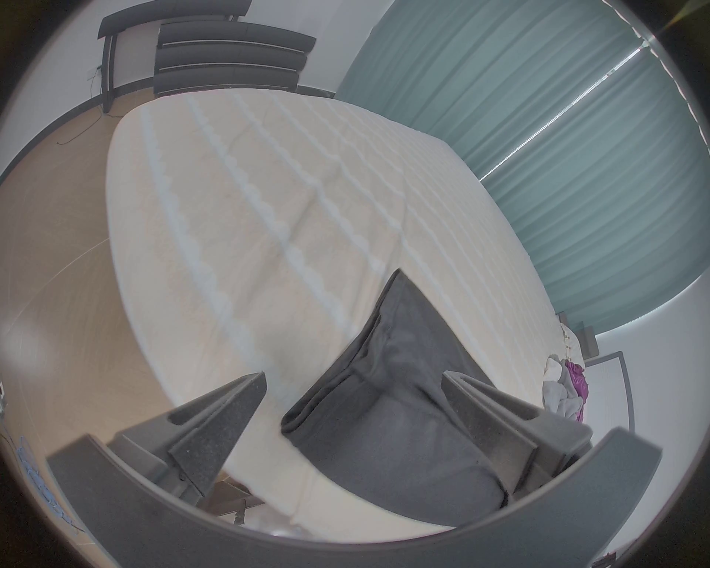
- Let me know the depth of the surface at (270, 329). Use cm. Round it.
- It's 14 cm away.
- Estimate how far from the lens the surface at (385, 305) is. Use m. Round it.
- The depth is 0.20 m.
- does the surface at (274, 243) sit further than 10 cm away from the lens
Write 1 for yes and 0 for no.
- 1
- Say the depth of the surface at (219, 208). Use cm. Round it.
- 15 cm.
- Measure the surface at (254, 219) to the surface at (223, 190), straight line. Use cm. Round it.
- Estimated: 5 cm.
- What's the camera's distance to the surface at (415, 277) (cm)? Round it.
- 25 cm from the camera.
